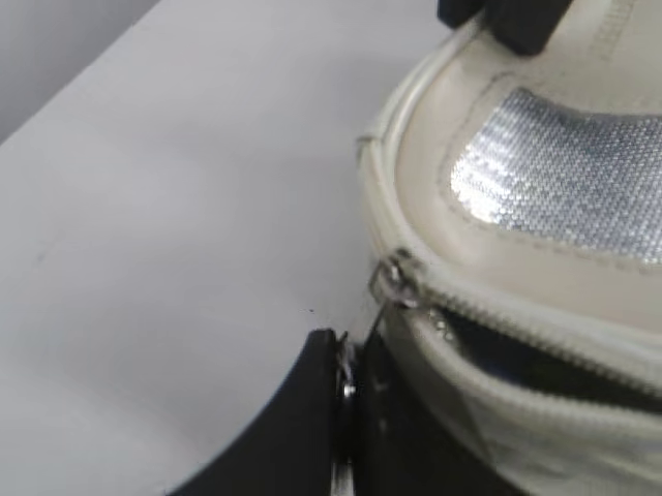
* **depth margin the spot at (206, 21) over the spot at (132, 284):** 11.6 centimetres
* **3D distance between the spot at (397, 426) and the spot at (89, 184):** 26.2 centimetres
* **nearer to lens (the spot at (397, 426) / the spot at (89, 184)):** the spot at (397, 426)
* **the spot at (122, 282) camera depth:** 25.1 centimetres
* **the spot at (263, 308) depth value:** 23.6 centimetres
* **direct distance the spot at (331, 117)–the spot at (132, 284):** 14.4 centimetres
